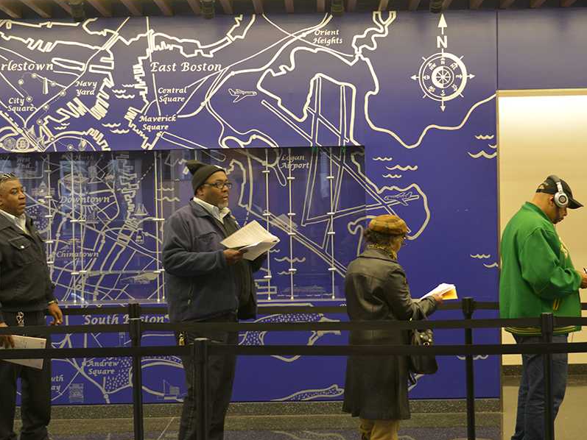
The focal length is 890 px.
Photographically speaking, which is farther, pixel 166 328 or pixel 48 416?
pixel 48 416

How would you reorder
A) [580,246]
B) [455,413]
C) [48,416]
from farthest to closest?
[580,246]
[455,413]
[48,416]

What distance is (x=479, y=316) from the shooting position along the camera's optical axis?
25.7 ft

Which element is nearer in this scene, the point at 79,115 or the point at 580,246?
the point at 79,115

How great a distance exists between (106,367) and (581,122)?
5390mm

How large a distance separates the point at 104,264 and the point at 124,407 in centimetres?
126

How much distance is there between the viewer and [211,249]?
5.62 m

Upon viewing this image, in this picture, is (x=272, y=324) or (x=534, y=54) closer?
(x=272, y=324)

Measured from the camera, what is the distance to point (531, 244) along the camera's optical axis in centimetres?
533

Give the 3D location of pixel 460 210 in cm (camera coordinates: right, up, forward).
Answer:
(146, 9, 776)

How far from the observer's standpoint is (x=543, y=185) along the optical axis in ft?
18.0

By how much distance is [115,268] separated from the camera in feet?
25.7

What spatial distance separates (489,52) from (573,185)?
2221 mm

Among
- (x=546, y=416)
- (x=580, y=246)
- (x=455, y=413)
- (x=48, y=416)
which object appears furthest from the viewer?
(x=580, y=246)

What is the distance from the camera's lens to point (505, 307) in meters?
5.56

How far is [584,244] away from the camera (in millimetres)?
9347

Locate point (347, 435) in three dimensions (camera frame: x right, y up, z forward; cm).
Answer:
(41, -166, 682)

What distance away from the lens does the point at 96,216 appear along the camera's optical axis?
7842mm

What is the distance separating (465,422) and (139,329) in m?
3.24

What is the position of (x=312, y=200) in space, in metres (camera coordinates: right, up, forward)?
(0.17, 0.17, 7.83)

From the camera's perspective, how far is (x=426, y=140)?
25.5 feet

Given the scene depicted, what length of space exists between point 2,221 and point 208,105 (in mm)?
2415

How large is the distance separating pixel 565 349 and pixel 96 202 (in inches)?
183
